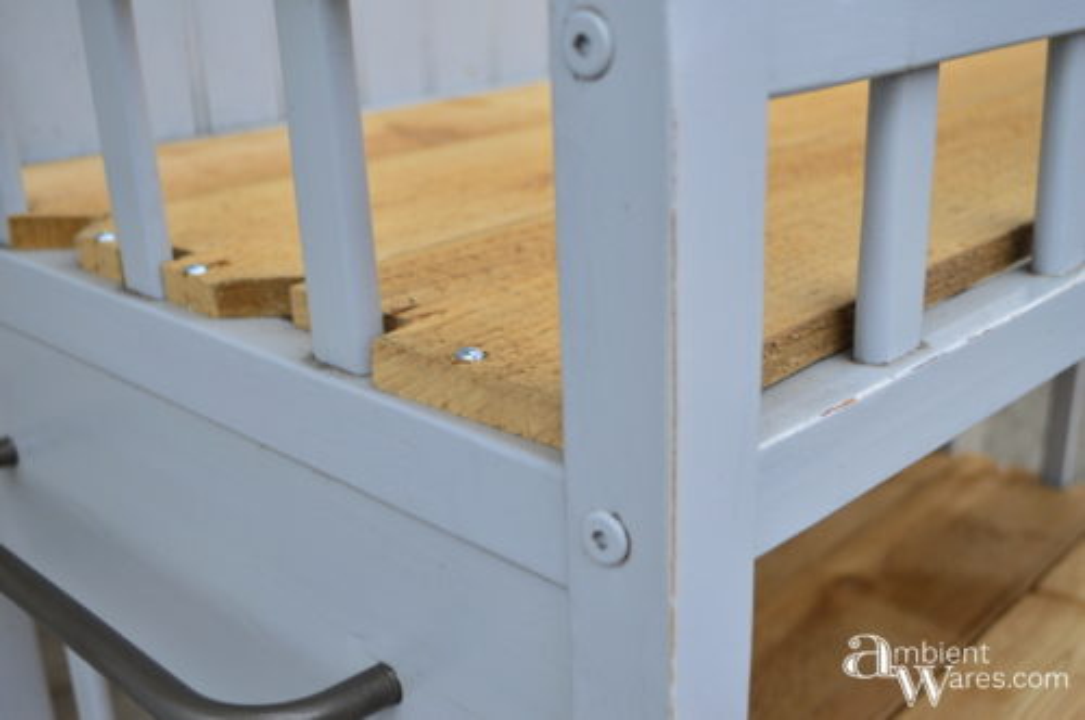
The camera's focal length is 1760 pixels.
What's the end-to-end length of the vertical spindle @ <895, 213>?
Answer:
I'd guess 0.100 metres.
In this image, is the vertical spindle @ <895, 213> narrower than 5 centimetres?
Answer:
Yep
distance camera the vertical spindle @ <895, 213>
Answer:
Its depth is about 0.594 metres.
